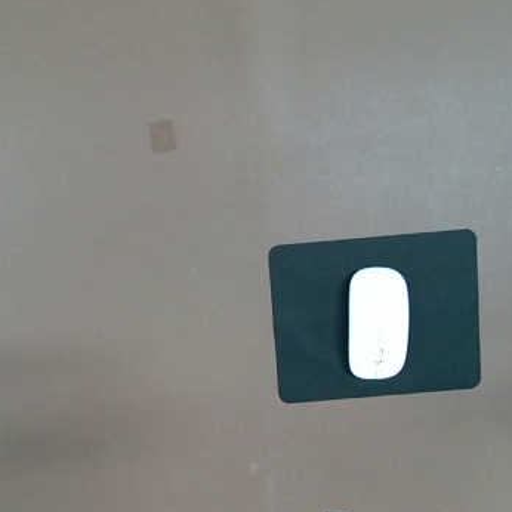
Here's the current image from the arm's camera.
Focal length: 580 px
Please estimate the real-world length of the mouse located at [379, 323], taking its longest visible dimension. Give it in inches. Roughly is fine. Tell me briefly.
The longest visible dimension of the mouse located at [379, 323] is 4 inches.
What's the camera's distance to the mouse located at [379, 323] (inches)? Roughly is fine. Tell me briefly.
The z-distance from the camera to the mouse located at [379, 323] is 22 inches.
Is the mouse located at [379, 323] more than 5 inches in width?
No
